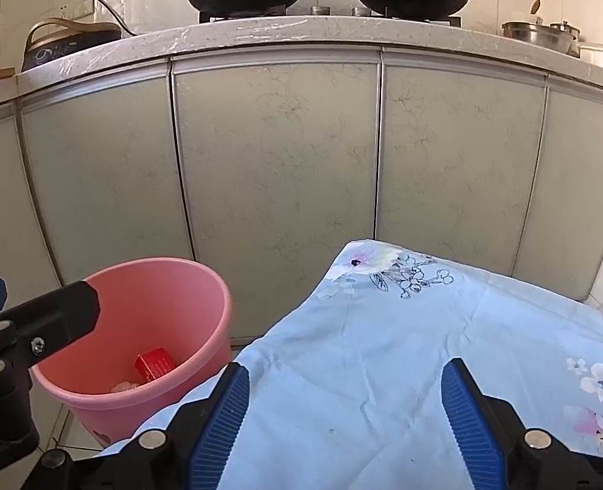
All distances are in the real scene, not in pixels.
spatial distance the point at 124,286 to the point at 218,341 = 19.8 cm
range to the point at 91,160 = 66.8 cm
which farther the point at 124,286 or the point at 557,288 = The point at 557,288
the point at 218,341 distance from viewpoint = 30.0 cm
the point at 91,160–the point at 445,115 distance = 72.9 cm
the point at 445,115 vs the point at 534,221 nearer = The point at 445,115
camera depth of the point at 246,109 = 65.4 cm
